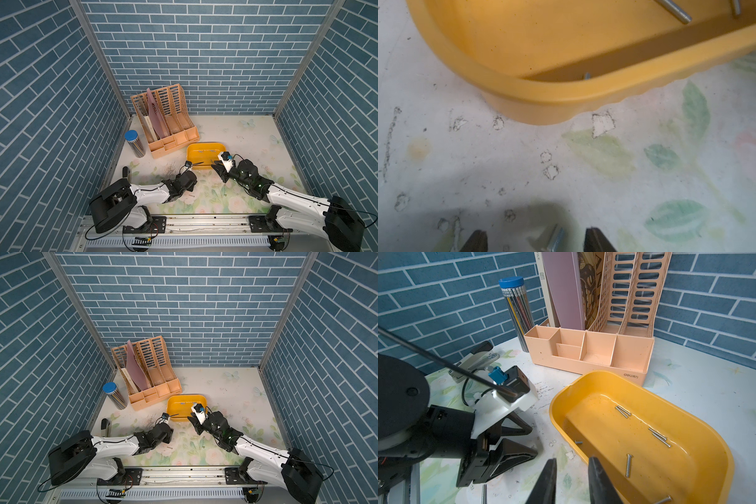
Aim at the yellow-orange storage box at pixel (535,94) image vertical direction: Up
